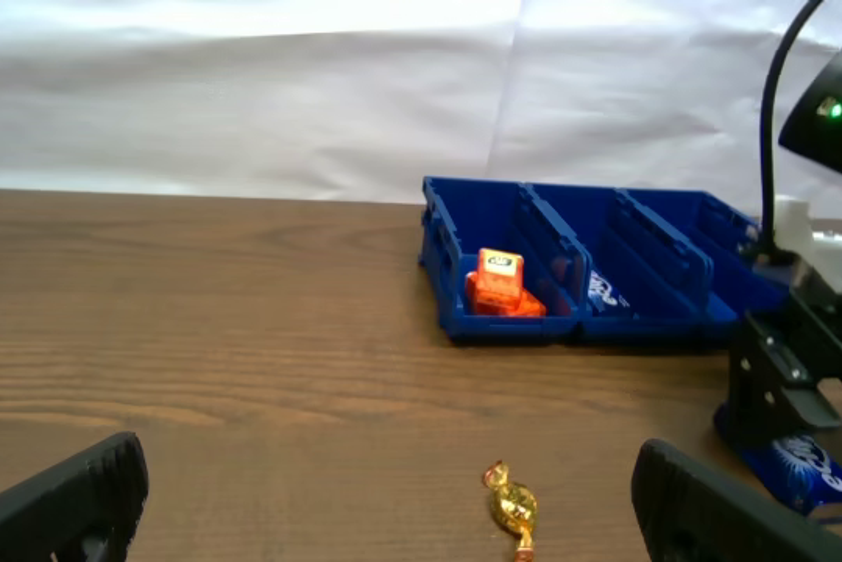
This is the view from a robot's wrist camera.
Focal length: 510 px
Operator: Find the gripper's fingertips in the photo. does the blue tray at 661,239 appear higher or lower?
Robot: higher
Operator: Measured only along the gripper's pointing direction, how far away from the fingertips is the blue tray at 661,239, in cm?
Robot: 34.2
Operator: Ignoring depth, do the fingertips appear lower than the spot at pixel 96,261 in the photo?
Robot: yes
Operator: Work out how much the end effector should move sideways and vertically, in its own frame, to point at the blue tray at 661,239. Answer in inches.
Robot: 8.6 right / 3.3 down
